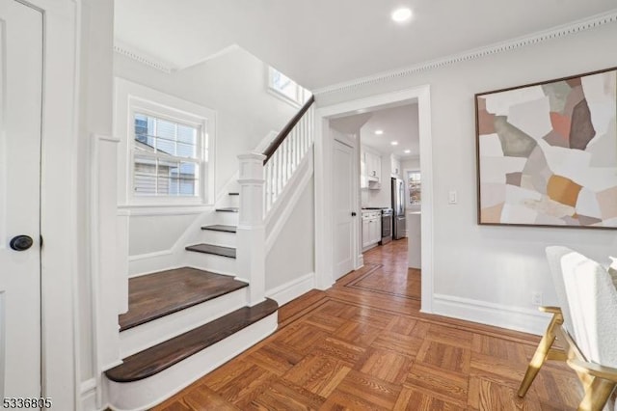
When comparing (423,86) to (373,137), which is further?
(373,137)

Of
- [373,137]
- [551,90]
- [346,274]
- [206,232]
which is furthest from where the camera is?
[373,137]

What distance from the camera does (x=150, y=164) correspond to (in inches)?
111

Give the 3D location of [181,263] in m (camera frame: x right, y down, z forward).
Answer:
(-1.39, 0.64, 2.91)

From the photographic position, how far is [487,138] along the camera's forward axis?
7.61 ft

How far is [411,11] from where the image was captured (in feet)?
6.28

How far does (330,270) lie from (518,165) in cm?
221

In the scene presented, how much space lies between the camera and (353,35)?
2203mm

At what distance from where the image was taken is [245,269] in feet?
7.59

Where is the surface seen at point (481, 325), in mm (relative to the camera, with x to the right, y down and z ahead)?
(1526, 1058, 2342)

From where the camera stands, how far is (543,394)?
4.89 feet

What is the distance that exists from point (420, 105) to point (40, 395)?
3.29 m

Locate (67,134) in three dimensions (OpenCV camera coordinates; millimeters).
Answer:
(-1116, -328, 1228)

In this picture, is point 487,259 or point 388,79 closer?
point 487,259

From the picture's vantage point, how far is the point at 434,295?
2.58 meters

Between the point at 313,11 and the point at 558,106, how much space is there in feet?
6.63

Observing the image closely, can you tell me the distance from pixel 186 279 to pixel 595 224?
3320 millimetres

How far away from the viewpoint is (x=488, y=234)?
2.38 m

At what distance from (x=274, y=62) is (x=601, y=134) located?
274 cm

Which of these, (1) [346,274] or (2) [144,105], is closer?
(2) [144,105]

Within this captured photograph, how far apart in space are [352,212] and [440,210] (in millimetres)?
1538

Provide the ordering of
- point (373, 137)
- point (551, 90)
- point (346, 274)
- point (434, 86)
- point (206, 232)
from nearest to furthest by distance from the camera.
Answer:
point (551, 90)
point (434, 86)
point (206, 232)
point (346, 274)
point (373, 137)

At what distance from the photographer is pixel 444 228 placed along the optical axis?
101 inches
